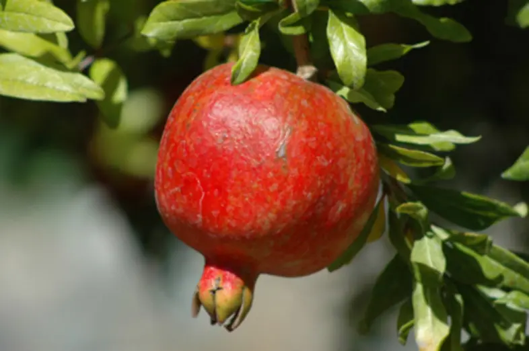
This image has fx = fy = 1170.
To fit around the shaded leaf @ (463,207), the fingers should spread 0.5 inches.
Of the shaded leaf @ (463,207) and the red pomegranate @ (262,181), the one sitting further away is the shaded leaf.
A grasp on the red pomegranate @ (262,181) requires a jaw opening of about 3.1 inches.
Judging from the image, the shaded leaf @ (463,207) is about 1.9 inches long.
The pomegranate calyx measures 0.9 inches across.
